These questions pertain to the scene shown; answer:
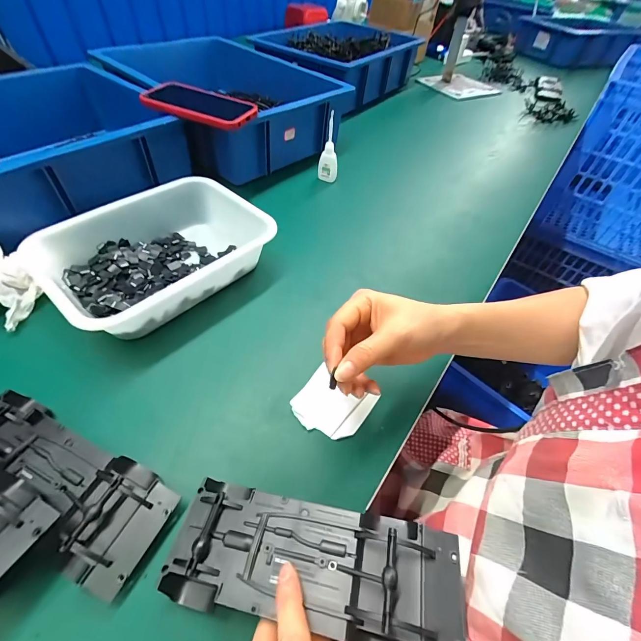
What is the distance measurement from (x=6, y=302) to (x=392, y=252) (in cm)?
131.7

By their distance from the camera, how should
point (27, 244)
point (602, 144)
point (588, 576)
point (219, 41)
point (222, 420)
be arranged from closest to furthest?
point (588, 576)
point (222, 420)
point (27, 244)
point (219, 41)
point (602, 144)

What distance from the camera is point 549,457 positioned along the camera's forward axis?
0.724 ft

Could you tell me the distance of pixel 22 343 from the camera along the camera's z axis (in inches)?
13.64

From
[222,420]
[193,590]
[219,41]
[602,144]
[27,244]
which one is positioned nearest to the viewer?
[193,590]

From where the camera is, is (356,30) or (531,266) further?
(531,266)

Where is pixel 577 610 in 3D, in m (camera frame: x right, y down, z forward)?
(0.136, 0.154, 0.171)

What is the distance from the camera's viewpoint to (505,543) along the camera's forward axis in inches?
8.85

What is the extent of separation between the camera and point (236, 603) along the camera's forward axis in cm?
20.5

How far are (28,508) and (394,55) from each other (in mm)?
1181

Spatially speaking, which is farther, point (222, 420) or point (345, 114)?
point (345, 114)

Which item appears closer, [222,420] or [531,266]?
[222,420]

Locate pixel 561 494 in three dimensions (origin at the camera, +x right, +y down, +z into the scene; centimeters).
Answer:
(15.1, 10.9, 20.2)

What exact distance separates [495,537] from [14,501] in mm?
352

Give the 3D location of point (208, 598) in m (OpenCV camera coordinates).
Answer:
(-0.075, 0.188, 0.219)

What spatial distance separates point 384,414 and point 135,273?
34.8 cm

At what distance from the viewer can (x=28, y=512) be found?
22.5 cm

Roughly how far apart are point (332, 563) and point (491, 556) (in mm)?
113

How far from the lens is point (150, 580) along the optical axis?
234 mm

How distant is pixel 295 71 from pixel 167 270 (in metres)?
0.596

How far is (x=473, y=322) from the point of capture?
29.1 centimetres

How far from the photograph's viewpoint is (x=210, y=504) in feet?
0.817

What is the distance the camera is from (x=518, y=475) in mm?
237
